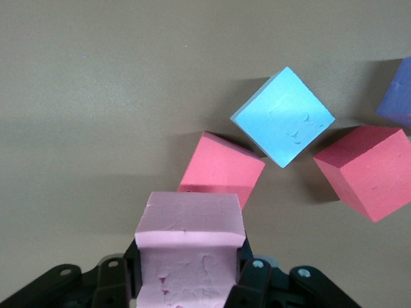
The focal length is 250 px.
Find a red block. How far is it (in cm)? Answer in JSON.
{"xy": [366, 170], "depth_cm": 21.3}
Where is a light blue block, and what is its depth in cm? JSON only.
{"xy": [284, 116], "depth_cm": 20.7}
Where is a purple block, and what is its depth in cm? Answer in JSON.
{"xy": [397, 97], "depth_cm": 23.8}
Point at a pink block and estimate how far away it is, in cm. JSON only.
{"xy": [193, 221], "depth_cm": 13.6}
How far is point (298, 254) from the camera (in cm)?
29.1
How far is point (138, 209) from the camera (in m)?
0.29
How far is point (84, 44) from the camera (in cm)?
25.6
